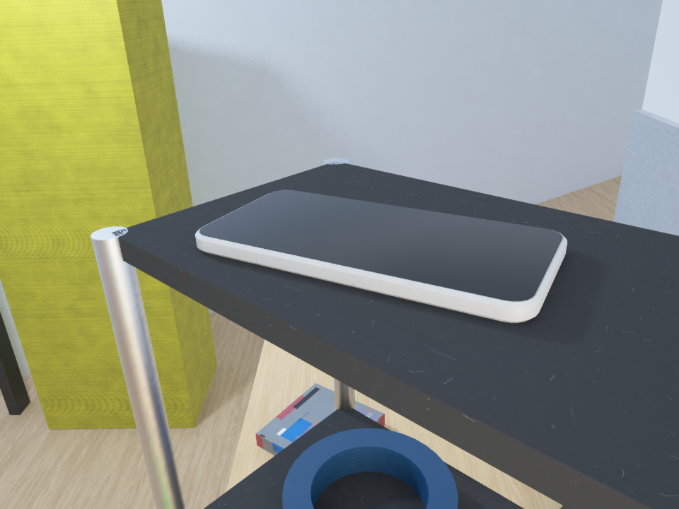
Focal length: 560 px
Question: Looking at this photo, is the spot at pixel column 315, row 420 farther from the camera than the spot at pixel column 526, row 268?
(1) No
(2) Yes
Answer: (2) Yes

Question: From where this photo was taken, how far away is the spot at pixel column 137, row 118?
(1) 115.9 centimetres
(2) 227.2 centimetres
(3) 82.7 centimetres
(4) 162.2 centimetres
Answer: (4) 162.2 centimetres

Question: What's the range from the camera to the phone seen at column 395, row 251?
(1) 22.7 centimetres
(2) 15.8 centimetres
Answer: (1) 22.7 centimetres

